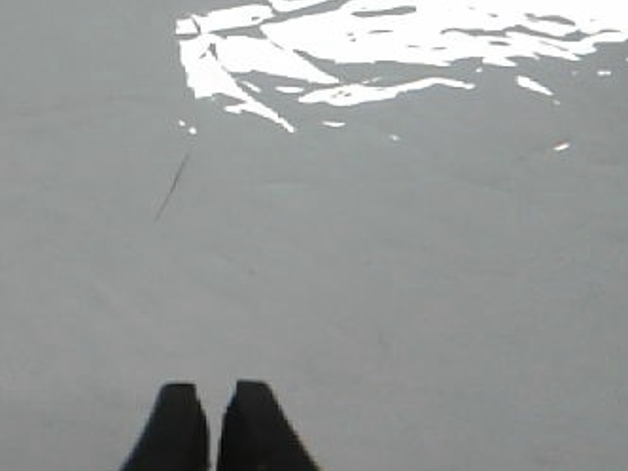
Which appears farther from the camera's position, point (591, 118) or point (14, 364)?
point (591, 118)

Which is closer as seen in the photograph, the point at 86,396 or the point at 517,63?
the point at 86,396

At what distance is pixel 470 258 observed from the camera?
217 millimetres

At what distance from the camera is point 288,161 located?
0.716ft

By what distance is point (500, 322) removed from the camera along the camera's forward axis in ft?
0.70

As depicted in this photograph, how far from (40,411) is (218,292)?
0.151 ft

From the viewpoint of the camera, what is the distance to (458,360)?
0.689 ft

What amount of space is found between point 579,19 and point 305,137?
7.5 centimetres

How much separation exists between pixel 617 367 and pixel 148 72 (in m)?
0.12

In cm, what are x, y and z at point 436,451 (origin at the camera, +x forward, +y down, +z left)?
(20.5, 4.5, -2.5)

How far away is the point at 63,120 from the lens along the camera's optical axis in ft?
0.70

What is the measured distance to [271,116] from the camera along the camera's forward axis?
221mm

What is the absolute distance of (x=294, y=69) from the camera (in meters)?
0.23

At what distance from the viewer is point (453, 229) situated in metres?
0.22

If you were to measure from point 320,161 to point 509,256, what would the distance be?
48mm

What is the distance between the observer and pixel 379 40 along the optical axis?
0.752 ft

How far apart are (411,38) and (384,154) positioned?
3.1 centimetres

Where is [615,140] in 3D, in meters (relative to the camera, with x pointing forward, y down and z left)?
(0.228, -0.022, -0.070)

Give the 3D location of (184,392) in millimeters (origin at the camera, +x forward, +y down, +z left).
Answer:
(106, 18, 15)

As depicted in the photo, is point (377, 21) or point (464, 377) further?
point (377, 21)

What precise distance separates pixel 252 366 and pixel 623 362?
0.265ft
